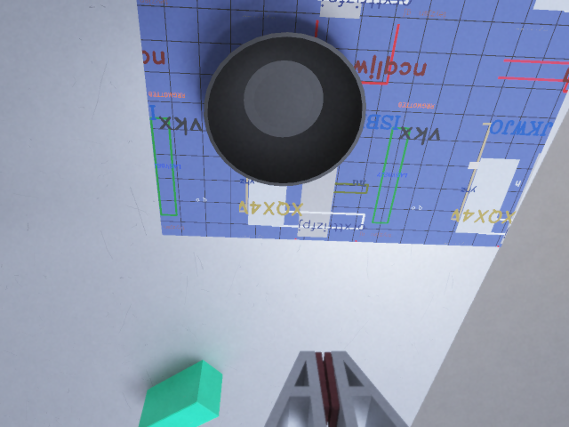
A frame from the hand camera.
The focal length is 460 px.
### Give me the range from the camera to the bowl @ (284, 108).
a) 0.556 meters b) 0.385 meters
b) 0.385 meters

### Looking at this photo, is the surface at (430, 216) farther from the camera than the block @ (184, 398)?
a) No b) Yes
a) No

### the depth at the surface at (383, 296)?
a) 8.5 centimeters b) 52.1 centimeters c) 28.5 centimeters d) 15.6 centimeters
b) 52.1 centimeters

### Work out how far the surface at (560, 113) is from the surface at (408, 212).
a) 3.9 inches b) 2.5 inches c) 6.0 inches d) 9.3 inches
c) 6.0 inches

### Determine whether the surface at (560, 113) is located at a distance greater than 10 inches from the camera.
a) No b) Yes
b) Yes

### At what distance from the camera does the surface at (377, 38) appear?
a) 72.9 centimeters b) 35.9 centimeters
b) 35.9 centimeters

